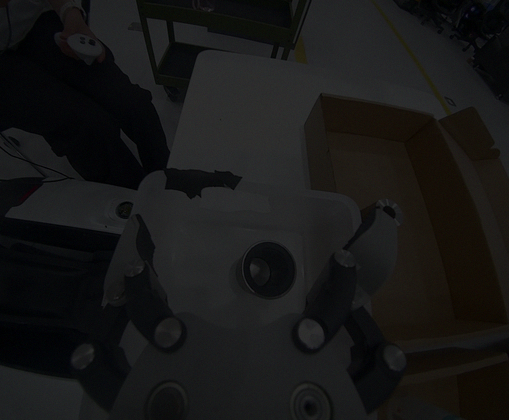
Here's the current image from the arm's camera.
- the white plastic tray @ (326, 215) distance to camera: 0.200 metres.
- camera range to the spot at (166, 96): 1.117 metres.
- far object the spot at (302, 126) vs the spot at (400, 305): The spot at (302, 126).
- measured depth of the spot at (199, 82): 0.356 metres.
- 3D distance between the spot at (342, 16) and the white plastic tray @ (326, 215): 2.697 metres.
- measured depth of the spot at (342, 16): 1.812 metres.
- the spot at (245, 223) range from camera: 0.253 metres.
